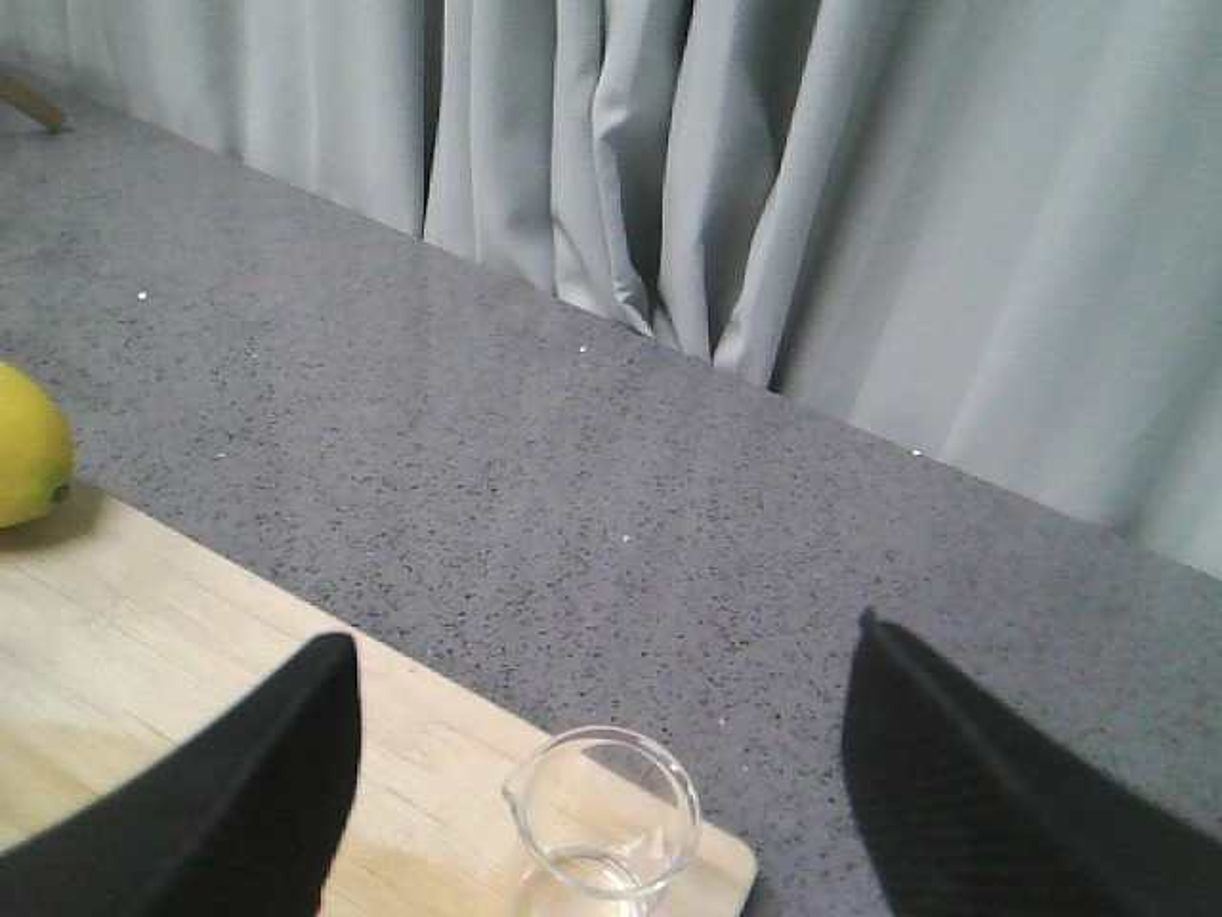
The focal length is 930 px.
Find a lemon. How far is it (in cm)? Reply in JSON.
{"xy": [35, 438], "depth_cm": 34.9}
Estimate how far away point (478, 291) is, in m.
0.647
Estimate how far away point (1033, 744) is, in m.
0.087
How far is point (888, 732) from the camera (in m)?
0.103
